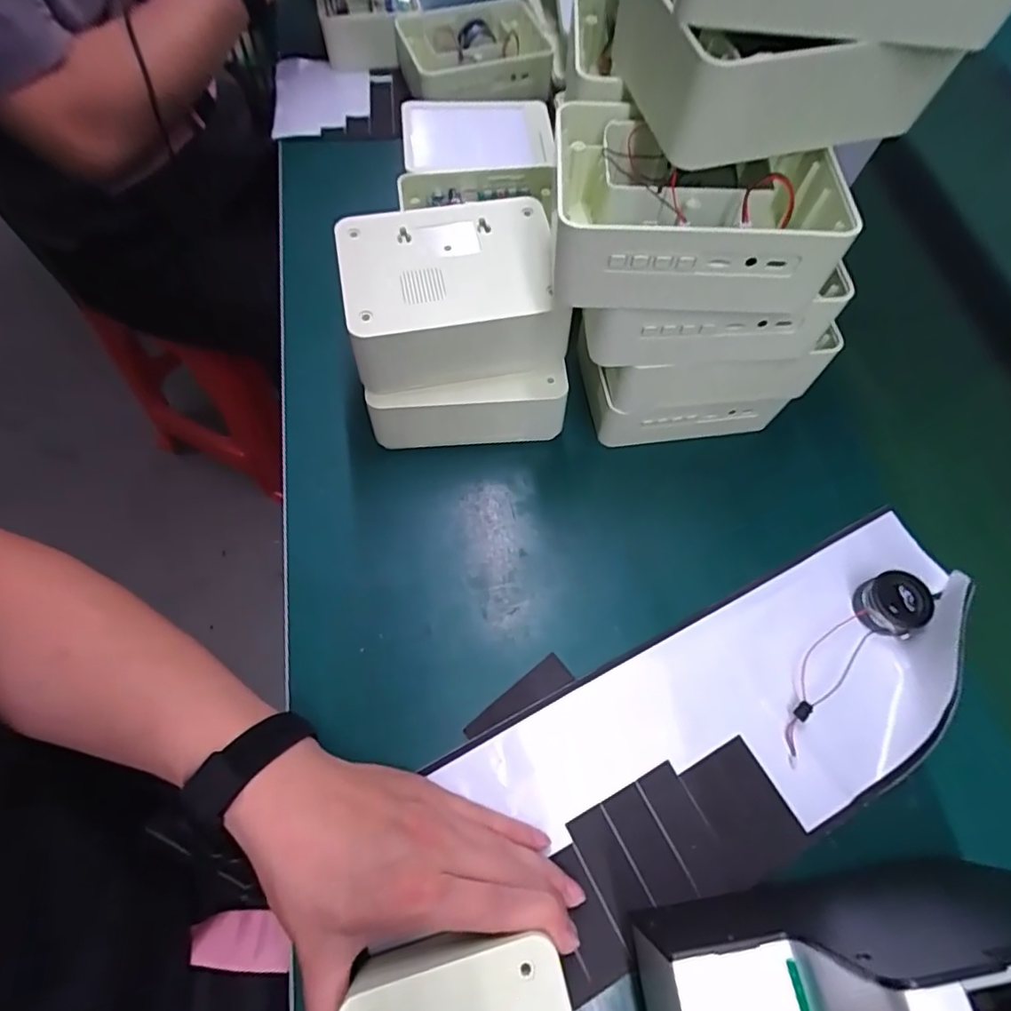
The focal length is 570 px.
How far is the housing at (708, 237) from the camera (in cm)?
30.5
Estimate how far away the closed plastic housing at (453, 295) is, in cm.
38.5
